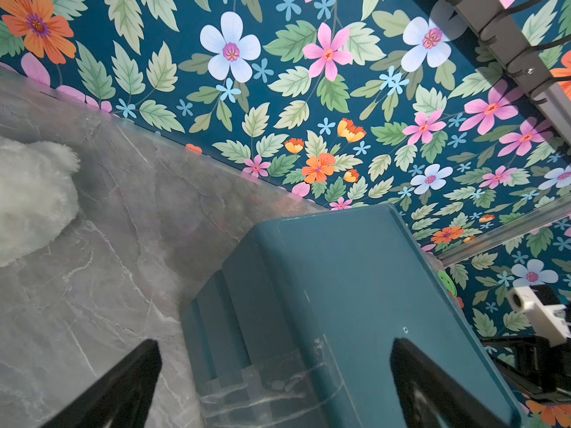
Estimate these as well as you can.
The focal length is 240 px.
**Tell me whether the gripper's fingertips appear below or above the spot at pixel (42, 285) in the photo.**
Below.

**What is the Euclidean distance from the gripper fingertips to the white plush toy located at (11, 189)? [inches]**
9.8 inches.

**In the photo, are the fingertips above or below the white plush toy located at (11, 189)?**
Below.

